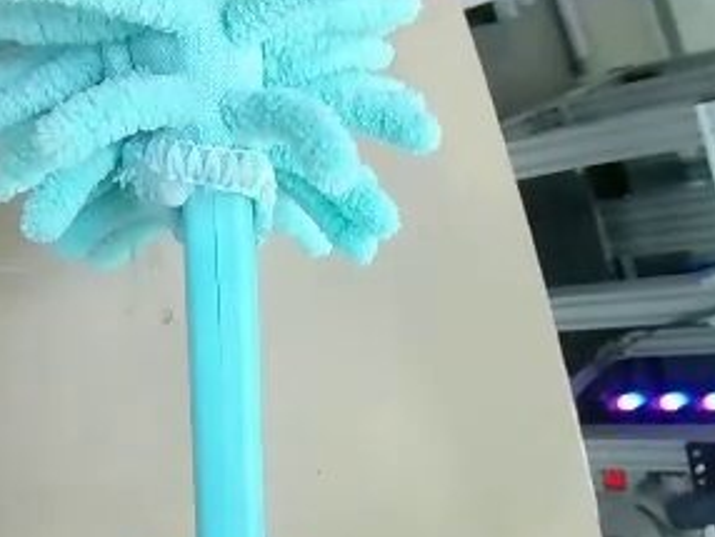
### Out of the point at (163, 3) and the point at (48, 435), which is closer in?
The point at (163, 3).

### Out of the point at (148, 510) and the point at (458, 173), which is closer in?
The point at (148, 510).

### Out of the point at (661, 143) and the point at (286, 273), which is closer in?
The point at (286, 273).

